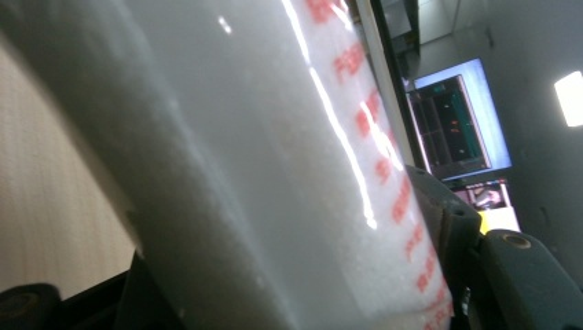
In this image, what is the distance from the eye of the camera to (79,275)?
0.150 m

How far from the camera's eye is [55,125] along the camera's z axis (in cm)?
15.7

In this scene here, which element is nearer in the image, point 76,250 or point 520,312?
point 520,312

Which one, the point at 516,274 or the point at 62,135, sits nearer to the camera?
the point at 516,274

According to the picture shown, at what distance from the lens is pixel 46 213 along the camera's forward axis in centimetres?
14.3

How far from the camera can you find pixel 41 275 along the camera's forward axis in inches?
5.38

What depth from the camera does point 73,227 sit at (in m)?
0.153

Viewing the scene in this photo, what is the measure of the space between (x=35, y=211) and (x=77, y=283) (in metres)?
0.041

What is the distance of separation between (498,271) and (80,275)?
7.00 inches

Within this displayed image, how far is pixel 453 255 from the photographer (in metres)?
0.074

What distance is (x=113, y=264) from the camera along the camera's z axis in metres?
0.167

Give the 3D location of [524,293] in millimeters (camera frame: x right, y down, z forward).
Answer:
(43, 24, 55)

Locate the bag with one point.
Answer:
(289, 171)

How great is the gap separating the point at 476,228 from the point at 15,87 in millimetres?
201

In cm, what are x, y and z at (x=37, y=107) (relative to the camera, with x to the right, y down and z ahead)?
(-12.9, -2.9, 15.1)

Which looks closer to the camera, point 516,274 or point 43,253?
point 516,274

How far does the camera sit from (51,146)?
0.501 feet

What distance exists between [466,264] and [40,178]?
0.182 meters
